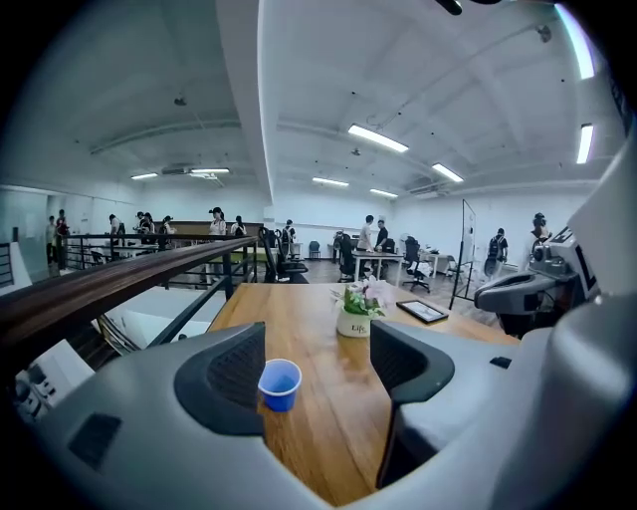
> Work out how far the surface at (284, 156) is from the camera's viewpoint. A rough figure will do.
4.1 m
> Work out how far the blue cup at (280, 382) is from the camera's viewpoint. A rough figure will do.
0.2 m
> Work out how far the surface at (414, 156) is from the camera's viewpoint. A rough figure will do.
3.6 m
> Work out how far the surface at (303, 296) is from the camera's viewpoint. A rough figure will do.
0.7 m
> Work out how far the surface at (281, 177) is from the camera's viewpoint. A rough figure will do.
5.3 m
> Work out how far the surface at (455, 214) is from the camera's viewpoint. A rough figure will do.
4.1 m
> From the blue cup at (280, 382), how far is the surface at (281, 177)? A rough figure will do.
6.1 m
